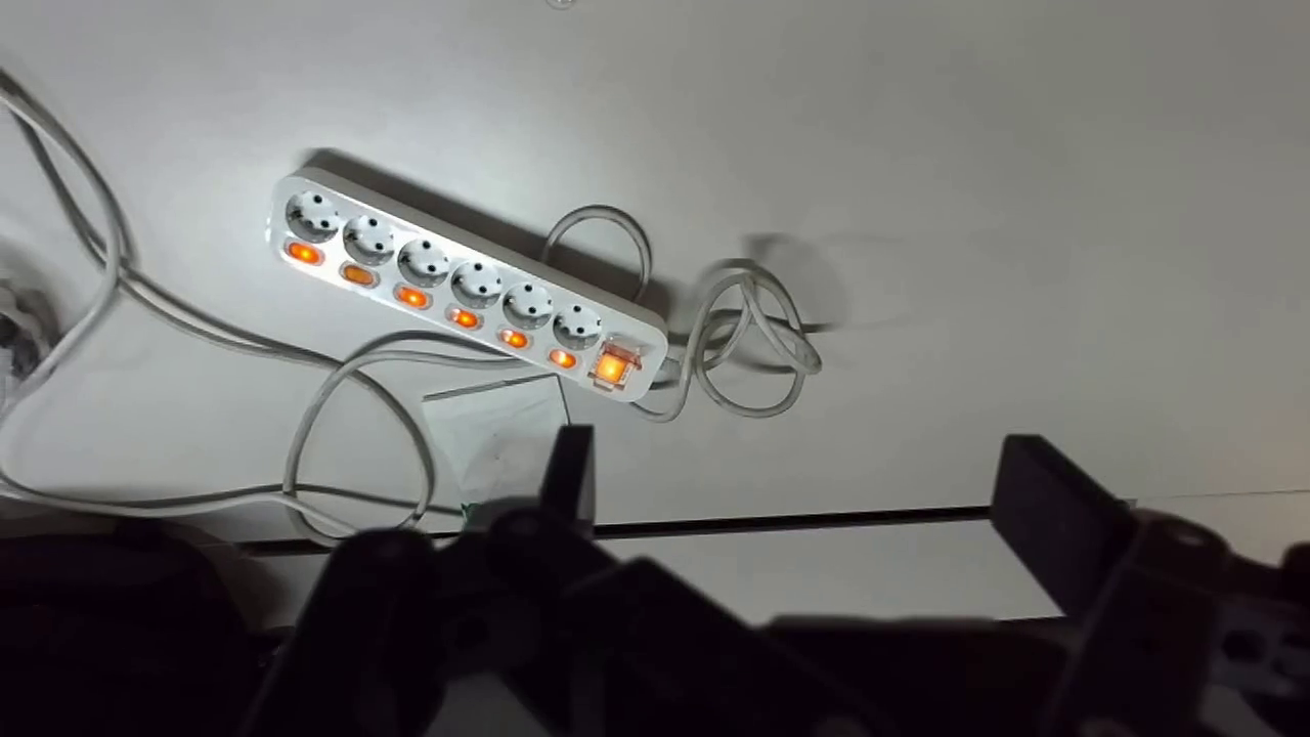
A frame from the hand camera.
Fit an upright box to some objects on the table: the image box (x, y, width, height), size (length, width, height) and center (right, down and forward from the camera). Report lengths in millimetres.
white power strip: [267, 168, 401, 234], [307, 79, 59], [-140, -67, 595] mm

